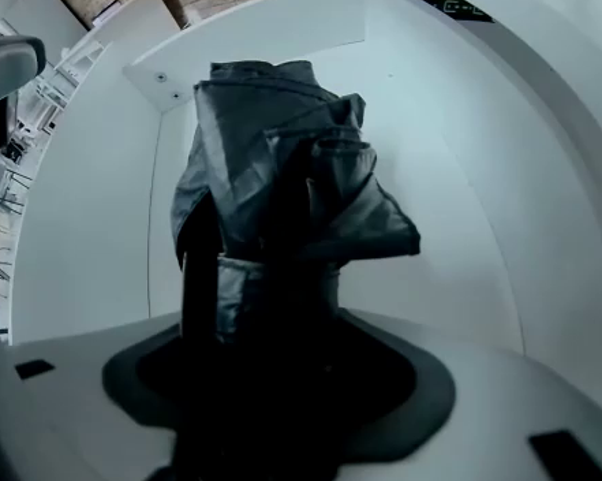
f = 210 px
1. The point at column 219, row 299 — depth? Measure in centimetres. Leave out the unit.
6.1
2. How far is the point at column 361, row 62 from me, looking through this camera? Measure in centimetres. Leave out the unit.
17.8
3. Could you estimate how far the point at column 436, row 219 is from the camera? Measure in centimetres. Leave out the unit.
13.8
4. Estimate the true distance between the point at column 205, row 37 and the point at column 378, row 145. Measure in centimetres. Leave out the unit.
21.4
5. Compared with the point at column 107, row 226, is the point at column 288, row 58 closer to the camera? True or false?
false
